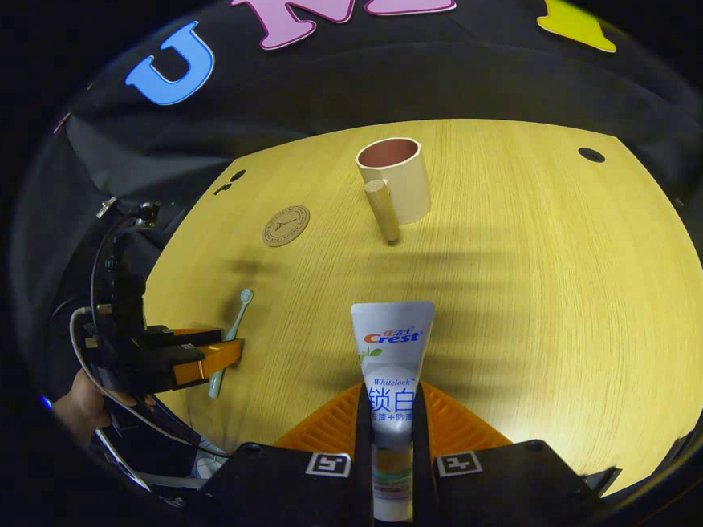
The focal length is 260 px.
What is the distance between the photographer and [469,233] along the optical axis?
0.934ft

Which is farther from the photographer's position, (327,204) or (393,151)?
(327,204)

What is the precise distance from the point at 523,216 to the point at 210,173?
97.6 centimetres

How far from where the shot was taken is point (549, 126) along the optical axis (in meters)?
0.357

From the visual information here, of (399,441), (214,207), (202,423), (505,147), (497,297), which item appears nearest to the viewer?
(399,441)

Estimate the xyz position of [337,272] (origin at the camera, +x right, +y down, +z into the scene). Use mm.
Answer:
(-18, 13, 327)

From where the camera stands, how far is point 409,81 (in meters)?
0.391

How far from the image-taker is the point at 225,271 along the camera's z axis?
424mm

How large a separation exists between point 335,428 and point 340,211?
0.353 metres

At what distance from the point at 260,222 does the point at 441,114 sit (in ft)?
1.537

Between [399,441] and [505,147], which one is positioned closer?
[399,441]

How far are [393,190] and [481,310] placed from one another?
0.177m

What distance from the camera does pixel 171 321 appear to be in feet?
1.341

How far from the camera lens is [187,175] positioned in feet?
2.535

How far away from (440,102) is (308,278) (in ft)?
1.598

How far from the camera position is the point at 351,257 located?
334 millimetres

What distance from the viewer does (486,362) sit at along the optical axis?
0.197 metres

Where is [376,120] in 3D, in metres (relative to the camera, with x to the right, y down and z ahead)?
(0.048, -0.397, 0.541)

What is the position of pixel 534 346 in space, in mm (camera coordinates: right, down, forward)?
(168, 88, 185)

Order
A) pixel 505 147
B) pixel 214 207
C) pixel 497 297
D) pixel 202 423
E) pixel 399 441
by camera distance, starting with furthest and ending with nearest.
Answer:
pixel 214 207 → pixel 505 147 → pixel 202 423 → pixel 497 297 → pixel 399 441

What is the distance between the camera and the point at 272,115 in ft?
1.833

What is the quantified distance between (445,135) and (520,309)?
411 mm

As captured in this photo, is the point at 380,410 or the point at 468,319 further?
the point at 468,319
